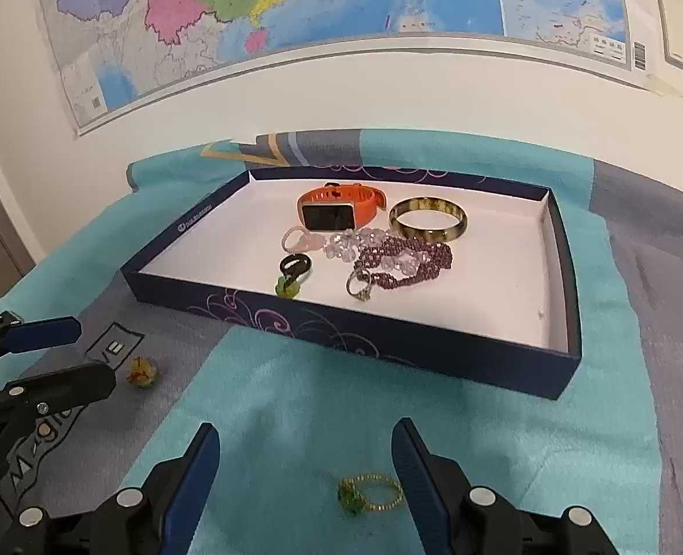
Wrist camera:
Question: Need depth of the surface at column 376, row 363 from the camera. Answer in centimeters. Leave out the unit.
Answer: 17.4

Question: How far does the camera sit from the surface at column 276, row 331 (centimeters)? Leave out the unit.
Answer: 19.6

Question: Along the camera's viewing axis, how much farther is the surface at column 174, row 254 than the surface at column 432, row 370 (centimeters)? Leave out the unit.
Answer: 11.2

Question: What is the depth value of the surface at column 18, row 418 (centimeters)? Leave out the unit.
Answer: 8.1

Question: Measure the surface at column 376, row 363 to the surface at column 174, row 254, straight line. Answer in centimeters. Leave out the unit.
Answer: 19.8

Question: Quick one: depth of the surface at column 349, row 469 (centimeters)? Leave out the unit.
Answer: 13.0

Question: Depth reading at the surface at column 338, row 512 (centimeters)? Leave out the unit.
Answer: 11.5

